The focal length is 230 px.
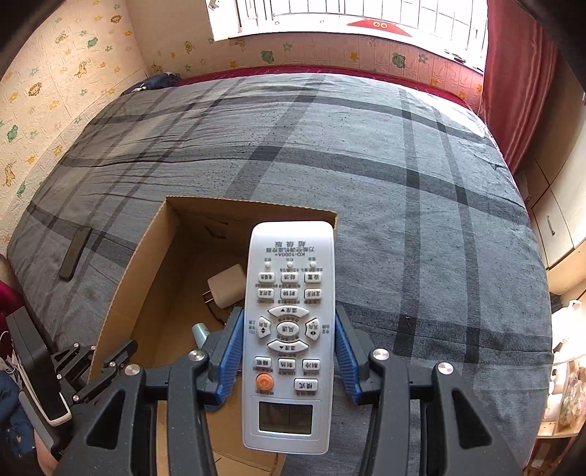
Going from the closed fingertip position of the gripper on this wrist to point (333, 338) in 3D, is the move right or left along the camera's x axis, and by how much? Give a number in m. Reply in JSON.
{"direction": "right", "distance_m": 0.020}

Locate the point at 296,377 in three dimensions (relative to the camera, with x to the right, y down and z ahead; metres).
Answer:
(0.003, 0.060, 0.098)

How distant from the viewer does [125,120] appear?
710 millimetres

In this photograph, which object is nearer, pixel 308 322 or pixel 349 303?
pixel 308 322

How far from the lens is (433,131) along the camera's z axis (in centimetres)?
46.2

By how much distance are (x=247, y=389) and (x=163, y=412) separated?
23.6cm

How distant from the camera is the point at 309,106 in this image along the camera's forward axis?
540 millimetres

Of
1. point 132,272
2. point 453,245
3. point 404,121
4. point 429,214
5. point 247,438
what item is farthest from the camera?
point 404,121

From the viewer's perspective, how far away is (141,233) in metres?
0.377

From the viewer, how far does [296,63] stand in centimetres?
89.0

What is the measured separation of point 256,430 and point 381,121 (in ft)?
2.131

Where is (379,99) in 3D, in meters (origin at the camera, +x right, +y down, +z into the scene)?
(0.279, -0.478, 0.537)

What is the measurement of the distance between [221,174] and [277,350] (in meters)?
0.409

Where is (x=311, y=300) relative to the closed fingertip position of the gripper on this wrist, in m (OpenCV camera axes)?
(0.010, -0.014, -0.020)

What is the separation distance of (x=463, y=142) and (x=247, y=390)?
2.390ft

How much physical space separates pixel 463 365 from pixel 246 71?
1417 millimetres

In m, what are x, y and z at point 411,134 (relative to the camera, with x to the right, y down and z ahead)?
(0.308, -0.302, 0.452)

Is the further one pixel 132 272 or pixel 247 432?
pixel 132 272

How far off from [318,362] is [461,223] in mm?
385

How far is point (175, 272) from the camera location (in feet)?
0.952

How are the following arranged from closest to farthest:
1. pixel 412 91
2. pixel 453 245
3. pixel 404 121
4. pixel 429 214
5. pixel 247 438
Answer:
1. pixel 247 438
2. pixel 453 245
3. pixel 429 214
4. pixel 404 121
5. pixel 412 91

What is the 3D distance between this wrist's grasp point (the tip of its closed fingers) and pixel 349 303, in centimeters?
16.8

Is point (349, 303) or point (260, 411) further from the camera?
point (349, 303)

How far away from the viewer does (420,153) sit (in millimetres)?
416

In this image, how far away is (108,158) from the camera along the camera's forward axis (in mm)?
578

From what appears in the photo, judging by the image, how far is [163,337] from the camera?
0.890 feet

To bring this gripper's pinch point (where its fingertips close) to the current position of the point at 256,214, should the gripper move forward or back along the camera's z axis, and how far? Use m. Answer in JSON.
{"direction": "forward", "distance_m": 0.110}
